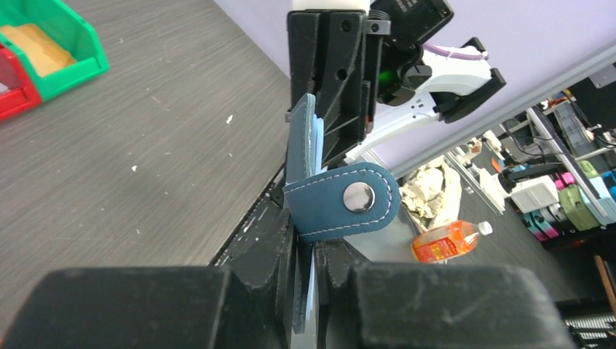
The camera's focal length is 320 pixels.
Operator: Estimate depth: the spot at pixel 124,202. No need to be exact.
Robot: It's about 47 centimetres away.
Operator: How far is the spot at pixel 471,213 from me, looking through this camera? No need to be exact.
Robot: It's 127 centimetres away.
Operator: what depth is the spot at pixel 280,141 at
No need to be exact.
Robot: Roughly 74 centimetres from the viewpoint.
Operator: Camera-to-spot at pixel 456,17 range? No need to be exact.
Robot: Roughly 68 centimetres from the viewpoint.
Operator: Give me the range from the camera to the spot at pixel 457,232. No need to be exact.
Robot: Its depth is about 78 centimetres.
